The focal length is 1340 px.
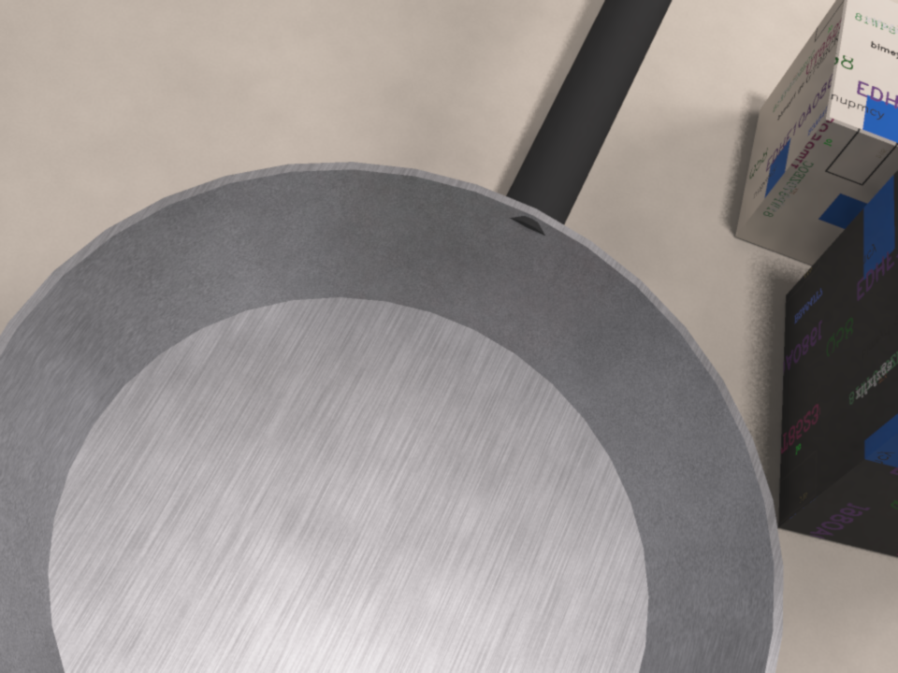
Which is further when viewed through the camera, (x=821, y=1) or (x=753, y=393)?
(x=821, y=1)

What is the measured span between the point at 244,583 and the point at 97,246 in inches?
4.31

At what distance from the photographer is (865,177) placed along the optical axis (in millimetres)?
467

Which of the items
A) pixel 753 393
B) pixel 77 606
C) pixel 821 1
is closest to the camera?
pixel 77 606

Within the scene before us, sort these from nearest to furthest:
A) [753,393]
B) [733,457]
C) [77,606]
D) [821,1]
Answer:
[77,606], [733,457], [753,393], [821,1]

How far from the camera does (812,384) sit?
1.504ft

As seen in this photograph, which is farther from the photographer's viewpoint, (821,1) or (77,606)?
(821,1)

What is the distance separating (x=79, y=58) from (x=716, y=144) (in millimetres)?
246

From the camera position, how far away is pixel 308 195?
432 mm

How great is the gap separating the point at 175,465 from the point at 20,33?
0.583 feet

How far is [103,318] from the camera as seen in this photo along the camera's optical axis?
40.7 centimetres

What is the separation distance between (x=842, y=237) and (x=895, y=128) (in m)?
0.04

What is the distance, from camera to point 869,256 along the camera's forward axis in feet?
1.44

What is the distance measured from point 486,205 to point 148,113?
0.429 feet

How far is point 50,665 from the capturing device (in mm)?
371

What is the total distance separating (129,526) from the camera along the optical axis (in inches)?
15.79

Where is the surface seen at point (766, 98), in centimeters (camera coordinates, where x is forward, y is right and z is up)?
(55.2, 13.1, 9.8)

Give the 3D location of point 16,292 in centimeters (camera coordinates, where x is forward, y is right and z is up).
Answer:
(43.3, -14.0, 1.4)

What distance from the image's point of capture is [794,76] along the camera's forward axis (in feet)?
1.68

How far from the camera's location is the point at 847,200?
47.9 centimetres

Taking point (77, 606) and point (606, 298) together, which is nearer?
point (77, 606)

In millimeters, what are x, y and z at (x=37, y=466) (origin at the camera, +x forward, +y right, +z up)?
(390, -120, -38)

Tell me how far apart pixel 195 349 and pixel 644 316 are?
0.478ft
